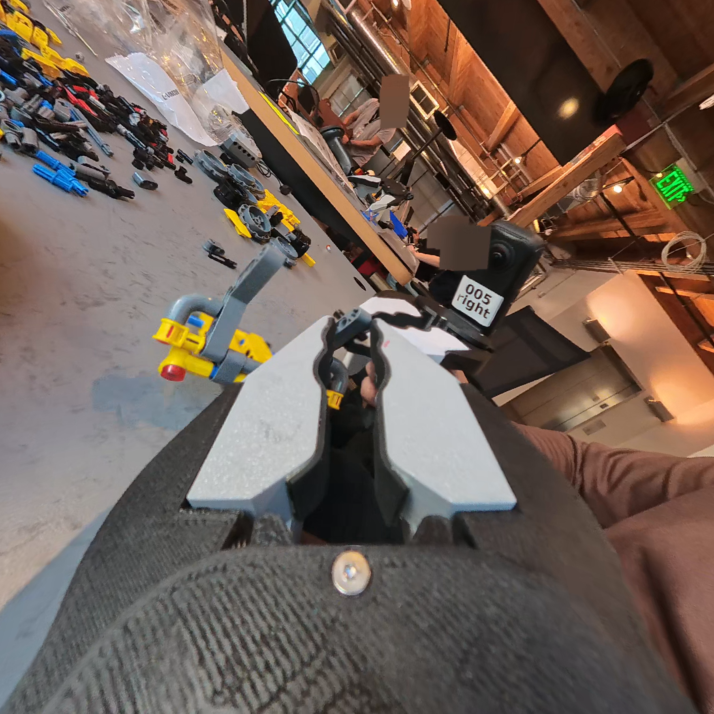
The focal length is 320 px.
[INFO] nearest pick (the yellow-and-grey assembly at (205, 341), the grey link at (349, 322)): the yellow-and-grey assembly
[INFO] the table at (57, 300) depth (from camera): 13 cm
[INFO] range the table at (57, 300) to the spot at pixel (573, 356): 124 cm
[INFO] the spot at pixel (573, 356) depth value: 105 cm
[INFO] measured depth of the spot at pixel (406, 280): 67 cm
